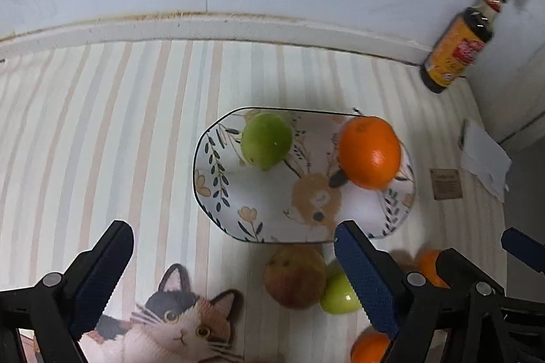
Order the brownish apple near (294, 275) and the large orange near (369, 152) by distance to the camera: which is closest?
the brownish apple
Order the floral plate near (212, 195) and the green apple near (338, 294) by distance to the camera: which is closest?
the green apple
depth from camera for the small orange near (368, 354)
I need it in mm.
200 millimetres
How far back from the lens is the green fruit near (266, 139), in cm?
27.1 centimetres
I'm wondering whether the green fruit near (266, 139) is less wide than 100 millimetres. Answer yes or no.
yes
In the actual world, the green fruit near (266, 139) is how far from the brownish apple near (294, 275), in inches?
5.3 inches
